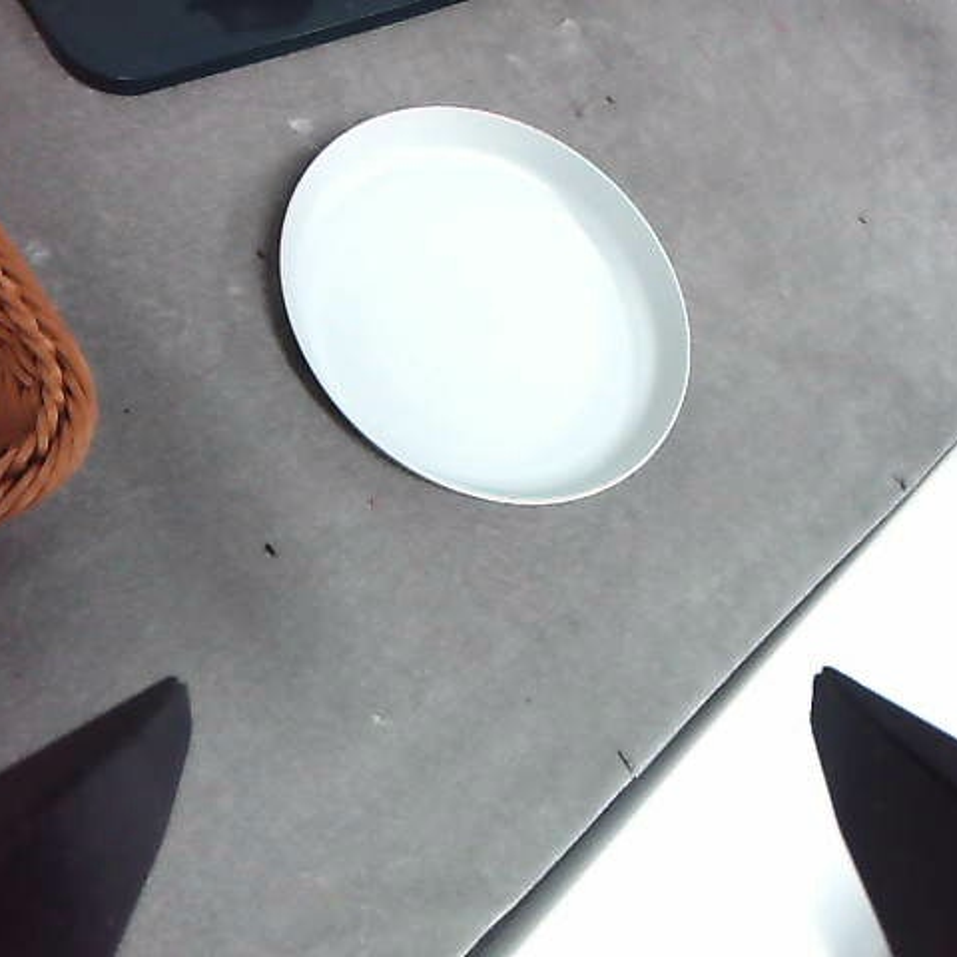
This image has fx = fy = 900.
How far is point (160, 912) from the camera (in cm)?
28.0
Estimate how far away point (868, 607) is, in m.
0.43
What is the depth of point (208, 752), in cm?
30.0
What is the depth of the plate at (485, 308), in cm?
38.0
